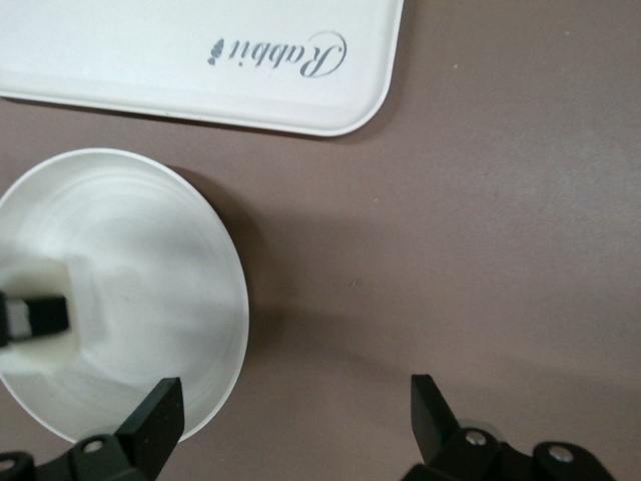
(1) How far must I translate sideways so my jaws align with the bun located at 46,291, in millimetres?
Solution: The arm's lateral step to align the jaws with the bun located at 46,291 is 177 millimetres to the left.
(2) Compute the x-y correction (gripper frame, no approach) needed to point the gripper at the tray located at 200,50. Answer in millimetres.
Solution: The in-plane displacement from the gripper axis to the tray located at 200,50 amounts to 66 millimetres to the left and 171 millimetres up.
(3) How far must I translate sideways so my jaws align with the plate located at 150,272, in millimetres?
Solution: The arm's lateral step to align the jaws with the plate located at 150,272 is 106 millimetres to the left.
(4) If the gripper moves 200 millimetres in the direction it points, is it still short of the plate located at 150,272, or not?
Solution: No
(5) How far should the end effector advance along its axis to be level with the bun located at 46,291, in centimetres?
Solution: Looking down the gripper's axis, the fingertips are behind the bun located at 46,291 by 10.2 centimetres.
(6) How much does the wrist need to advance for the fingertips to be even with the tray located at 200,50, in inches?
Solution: The tray located at 200,50 lies ahead of the gripper tips, along the gripper axis, by 4.0 inches.
